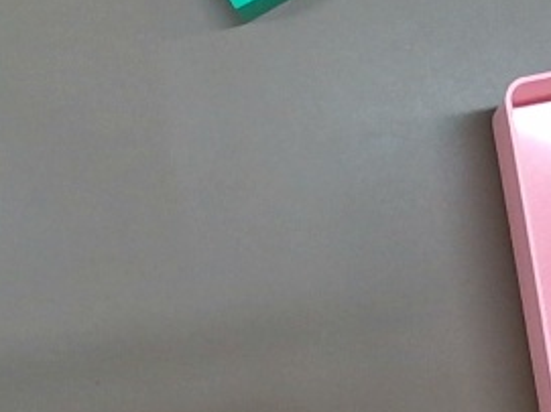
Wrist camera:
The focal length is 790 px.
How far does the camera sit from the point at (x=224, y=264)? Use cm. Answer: ~63.9cm
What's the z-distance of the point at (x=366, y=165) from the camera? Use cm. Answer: ~62.8cm
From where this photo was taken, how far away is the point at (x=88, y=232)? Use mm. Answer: ~648mm
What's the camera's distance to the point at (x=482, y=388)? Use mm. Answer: ~622mm
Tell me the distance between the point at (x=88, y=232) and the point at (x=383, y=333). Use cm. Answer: ~25.3cm
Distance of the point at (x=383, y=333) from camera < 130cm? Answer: yes
